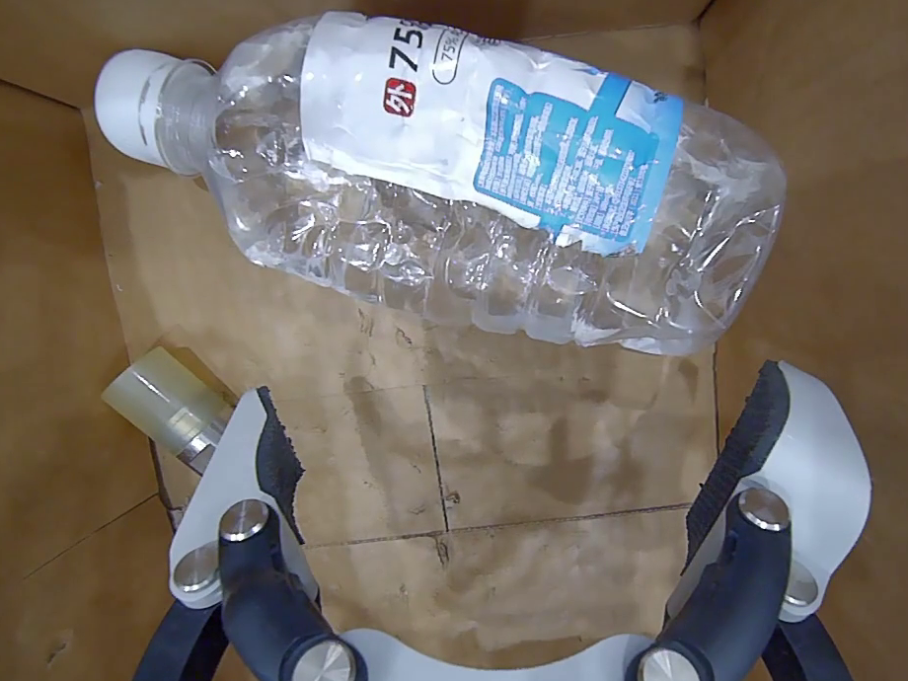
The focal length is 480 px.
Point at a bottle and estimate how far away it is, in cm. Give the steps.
Location: (439, 174)
Edges: (398, 308), (468, 33)
Span in pixels = sqrt((468 - 398)^2 + (308 - 33)^2) = 284 px
Actual span ≈ 7.4 cm
Depth = focal length * actual span / span in pixels = 480 * 7.4 / 284 = 12.5 cm
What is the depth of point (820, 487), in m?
0.076
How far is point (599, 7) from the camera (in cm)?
13.6
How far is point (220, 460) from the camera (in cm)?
9.7
